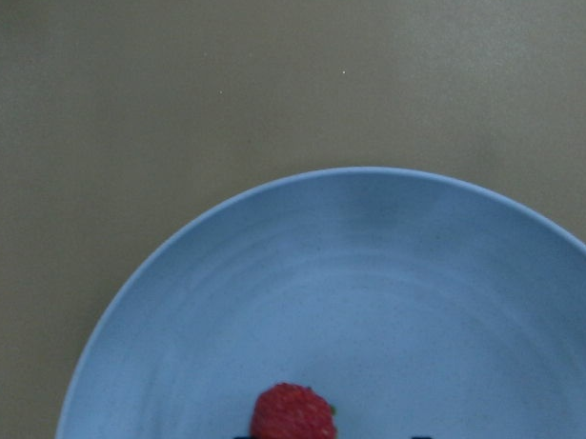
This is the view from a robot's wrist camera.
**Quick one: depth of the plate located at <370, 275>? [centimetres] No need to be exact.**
Its depth is about 18 cm.

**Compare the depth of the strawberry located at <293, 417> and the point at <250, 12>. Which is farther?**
I think the point at <250, 12>.

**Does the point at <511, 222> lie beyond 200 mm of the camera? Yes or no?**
no

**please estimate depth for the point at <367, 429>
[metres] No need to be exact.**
Approximately 0.17 m.

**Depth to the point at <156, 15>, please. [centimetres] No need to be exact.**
About 23 cm from the camera.

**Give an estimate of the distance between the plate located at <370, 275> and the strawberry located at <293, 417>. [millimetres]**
My estimate is 63 mm.

